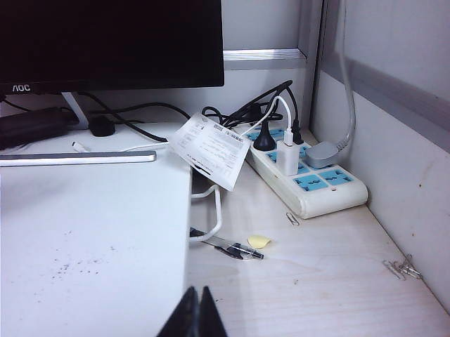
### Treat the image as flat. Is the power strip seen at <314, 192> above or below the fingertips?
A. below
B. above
B

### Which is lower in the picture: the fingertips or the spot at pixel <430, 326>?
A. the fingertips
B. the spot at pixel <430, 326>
B

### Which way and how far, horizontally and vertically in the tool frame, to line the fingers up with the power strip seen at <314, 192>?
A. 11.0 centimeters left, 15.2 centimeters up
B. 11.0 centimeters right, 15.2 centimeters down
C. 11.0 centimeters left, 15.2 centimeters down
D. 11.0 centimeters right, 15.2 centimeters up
B

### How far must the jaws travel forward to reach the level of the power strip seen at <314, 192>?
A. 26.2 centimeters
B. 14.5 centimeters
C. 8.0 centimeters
A

